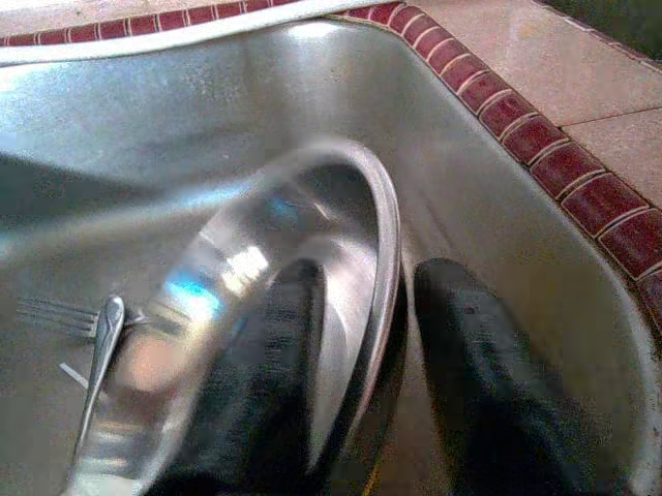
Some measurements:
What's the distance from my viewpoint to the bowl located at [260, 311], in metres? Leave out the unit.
0.074
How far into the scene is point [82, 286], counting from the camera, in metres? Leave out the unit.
0.312
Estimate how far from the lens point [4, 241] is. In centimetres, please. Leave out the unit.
31.8
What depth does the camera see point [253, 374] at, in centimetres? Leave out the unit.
6.1
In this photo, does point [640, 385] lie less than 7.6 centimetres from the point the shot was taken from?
Nope.
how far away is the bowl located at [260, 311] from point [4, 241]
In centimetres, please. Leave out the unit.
34.1
